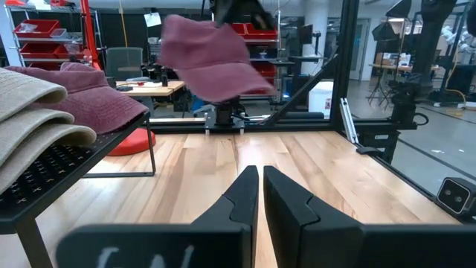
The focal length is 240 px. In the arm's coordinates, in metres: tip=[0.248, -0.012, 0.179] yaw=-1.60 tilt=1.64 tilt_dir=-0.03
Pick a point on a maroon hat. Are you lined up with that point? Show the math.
Maroon hat: pixel (103, 109)
Where the gripper would land if it went straight down: below the picture
Error right in the picture ≈ -0.208 m
Error up in the picture ≈ 0.241 m
Picture right, in the arm's axes = (cos(yaw), sin(yaw)) = (cos(-1.60), sin(-1.60)) = (-0.029, -1.000)
Picture up, in the arm's axes = (-sin(yaw), cos(yaw)) = (1.000, -0.029)
Move = error right * picture right + error up * picture up = -0.208 * (-0.029, -1.000) + 0.241 * (1.000, -0.029) = (0.247, 0.201) m
New position = tip + move = (0.248, -0.012) + (0.247, 0.201) = (0.495, 0.189) m
Distance to move = sqrt(0.247^2 + 0.201^2) = 0.318 m
Lined up (within 0.02 m)? 0.318 >= 0.02, so no
